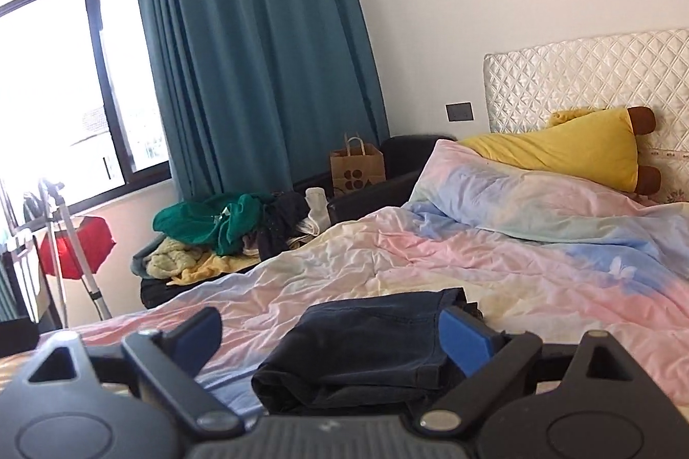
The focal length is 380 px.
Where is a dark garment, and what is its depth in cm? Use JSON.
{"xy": [283, 214], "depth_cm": 167.5}
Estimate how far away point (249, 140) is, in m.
1.961
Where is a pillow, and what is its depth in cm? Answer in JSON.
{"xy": [595, 145], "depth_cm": 84.0}
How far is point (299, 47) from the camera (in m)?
1.957
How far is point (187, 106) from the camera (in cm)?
182.1
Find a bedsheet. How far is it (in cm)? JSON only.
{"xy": [555, 256], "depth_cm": 68.6}
